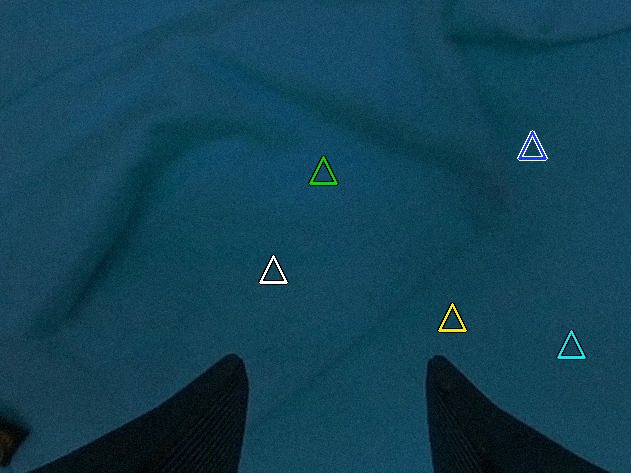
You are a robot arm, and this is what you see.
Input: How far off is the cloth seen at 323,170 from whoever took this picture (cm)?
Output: 22.5 cm
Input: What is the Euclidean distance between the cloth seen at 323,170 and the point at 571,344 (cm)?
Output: 11.4 cm
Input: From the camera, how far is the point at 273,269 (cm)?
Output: 23.2 cm
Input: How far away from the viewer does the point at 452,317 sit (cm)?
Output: 23.4 cm
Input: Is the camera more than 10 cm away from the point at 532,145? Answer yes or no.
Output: yes
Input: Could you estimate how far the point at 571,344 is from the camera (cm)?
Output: 23.4 cm
